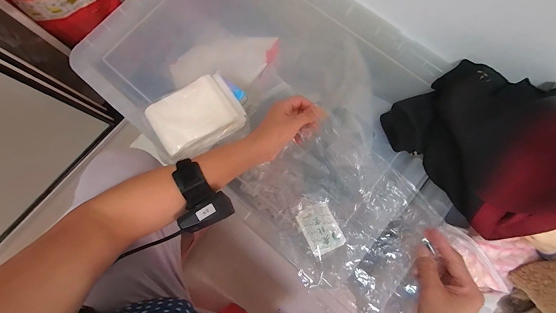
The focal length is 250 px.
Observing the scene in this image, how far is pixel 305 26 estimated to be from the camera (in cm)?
56.3

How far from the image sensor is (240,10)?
23.43 inches

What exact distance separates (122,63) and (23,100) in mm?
246

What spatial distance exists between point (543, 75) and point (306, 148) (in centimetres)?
43.1

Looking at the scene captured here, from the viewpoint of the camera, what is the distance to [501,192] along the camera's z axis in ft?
1.19

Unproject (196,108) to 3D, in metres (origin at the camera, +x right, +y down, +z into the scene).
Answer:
(-0.131, -0.077, 0.410)

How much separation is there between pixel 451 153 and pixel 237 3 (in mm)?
543

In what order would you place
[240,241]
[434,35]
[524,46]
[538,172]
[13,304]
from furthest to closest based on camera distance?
1. [240,241]
2. [434,35]
3. [524,46]
4. [538,172]
5. [13,304]

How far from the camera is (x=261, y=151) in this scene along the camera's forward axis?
36.2 cm

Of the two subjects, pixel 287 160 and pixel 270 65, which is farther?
pixel 270 65

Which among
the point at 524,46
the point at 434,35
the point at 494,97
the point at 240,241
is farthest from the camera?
the point at 240,241

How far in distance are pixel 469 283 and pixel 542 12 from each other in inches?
19.39

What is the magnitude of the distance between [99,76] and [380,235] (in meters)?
0.60

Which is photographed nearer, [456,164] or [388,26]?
[456,164]

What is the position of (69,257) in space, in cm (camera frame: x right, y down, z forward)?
(-19.6, 9.5, 24.0)

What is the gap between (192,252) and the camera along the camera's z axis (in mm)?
776

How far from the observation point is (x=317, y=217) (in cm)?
44.0

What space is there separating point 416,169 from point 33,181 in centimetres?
98.4

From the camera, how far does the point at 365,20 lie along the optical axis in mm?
527

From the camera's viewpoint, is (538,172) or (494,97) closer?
(538,172)

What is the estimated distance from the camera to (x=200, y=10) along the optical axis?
592mm

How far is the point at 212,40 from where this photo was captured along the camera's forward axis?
608mm

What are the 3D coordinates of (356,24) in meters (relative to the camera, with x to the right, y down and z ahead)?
(0.165, -0.275, 0.534)
